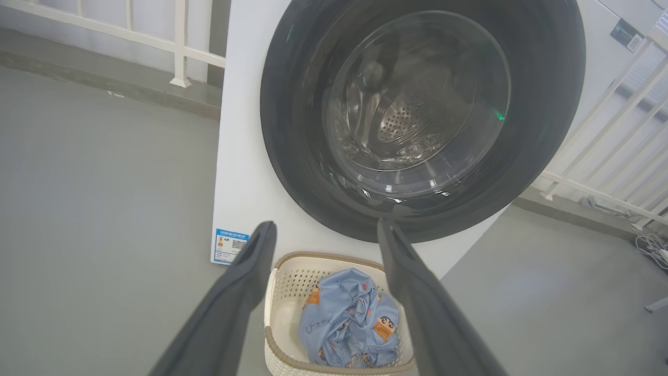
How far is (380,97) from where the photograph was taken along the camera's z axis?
1.345ft

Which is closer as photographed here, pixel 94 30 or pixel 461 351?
pixel 461 351

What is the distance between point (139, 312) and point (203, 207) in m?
0.295

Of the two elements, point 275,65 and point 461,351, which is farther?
point 275,65

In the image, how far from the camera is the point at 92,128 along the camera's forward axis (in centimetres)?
79.3

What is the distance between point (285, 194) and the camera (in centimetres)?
45.2

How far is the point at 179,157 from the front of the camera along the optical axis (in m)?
0.827

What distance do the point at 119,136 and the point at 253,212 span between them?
2.273 ft

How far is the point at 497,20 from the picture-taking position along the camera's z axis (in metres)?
0.307

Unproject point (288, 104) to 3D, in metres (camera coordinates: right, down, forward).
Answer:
(-0.059, -0.106, 0.343)

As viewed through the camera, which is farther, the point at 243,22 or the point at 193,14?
the point at 193,14

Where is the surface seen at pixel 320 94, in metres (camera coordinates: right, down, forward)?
(-0.017, -0.126, 0.361)

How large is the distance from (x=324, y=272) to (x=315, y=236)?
0.086 metres

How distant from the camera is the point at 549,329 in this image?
75.6 centimetres

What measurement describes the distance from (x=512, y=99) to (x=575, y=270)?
4.034 feet

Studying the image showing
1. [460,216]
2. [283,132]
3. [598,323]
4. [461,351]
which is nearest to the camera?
[461,351]

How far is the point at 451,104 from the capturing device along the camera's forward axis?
16.48 inches

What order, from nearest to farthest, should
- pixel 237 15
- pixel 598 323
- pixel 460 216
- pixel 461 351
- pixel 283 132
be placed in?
pixel 461 351
pixel 237 15
pixel 283 132
pixel 460 216
pixel 598 323

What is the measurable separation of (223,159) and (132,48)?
98.9 cm

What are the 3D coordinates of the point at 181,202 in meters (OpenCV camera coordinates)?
(-0.408, 0.050, 0.691)

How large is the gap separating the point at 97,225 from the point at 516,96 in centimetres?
84.0

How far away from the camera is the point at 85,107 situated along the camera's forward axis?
863 millimetres

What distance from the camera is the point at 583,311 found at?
88.6 centimetres
